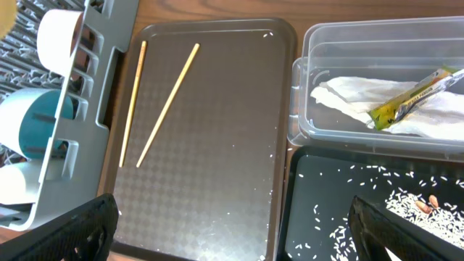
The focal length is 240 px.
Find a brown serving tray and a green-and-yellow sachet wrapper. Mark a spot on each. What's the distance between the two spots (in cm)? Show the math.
Brown serving tray: pixel (199, 199), depth ≈ 37.0 cm
Green-and-yellow sachet wrapper: pixel (390, 112), depth ≈ 28.9 cm
Offset in the image plane ≈ 28.0 cm
Depth offset = 37.0 - 28.9 = 8.1 cm
Straight-line distance = √(offset in the image plane² + depth offset²) = √(28.0² + 8.1²) = 29.1 cm
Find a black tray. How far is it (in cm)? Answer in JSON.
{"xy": [326, 191], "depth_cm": 32.9}
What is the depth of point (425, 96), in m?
0.29
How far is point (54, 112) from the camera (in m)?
0.38
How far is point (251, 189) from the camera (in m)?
0.35
